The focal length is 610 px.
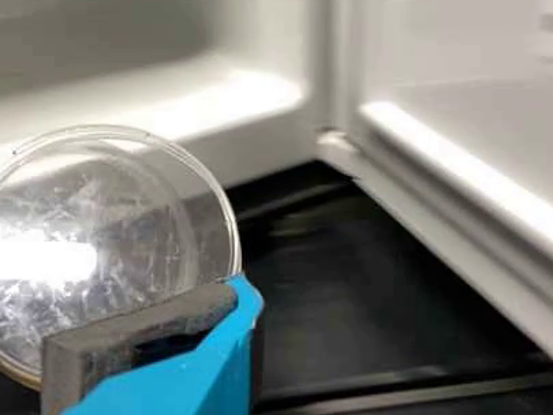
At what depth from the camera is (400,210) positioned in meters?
0.264

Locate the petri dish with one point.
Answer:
(86, 235)

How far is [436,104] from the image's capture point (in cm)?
22.9

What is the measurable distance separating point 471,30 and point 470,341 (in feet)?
0.388

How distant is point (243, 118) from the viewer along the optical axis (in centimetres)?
28.3

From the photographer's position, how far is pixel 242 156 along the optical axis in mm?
286

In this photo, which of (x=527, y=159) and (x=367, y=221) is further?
(x=367, y=221)

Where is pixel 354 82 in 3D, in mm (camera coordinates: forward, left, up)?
(269, -34, 54)

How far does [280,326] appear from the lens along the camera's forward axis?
25.9 cm

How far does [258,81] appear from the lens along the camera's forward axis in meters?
0.317

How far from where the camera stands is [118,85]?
328 mm

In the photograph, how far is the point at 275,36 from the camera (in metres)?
0.300

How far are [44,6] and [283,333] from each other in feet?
1.029

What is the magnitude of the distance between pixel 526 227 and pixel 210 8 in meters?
0.229

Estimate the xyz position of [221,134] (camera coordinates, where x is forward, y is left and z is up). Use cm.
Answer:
(27.6, 2.5, 3.3)

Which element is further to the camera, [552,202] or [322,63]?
[322,63]

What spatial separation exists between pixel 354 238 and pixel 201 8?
0.532ft
